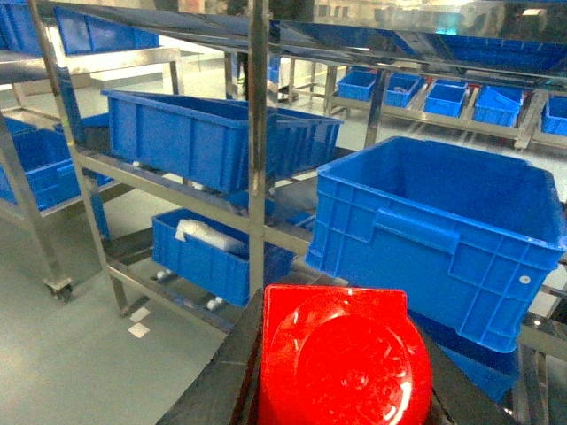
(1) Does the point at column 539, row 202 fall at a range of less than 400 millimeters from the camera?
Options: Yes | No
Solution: No
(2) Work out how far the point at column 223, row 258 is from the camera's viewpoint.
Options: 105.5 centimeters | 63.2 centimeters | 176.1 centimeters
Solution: 105.5 centimeters
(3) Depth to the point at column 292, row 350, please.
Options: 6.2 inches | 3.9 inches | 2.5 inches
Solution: 2.5 inches
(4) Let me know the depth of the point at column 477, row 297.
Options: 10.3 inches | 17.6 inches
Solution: 17.6 inches
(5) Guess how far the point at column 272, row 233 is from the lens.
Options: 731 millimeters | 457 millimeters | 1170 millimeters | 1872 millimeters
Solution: 731 millimeters
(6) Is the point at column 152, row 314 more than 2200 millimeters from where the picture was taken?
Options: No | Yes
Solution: No
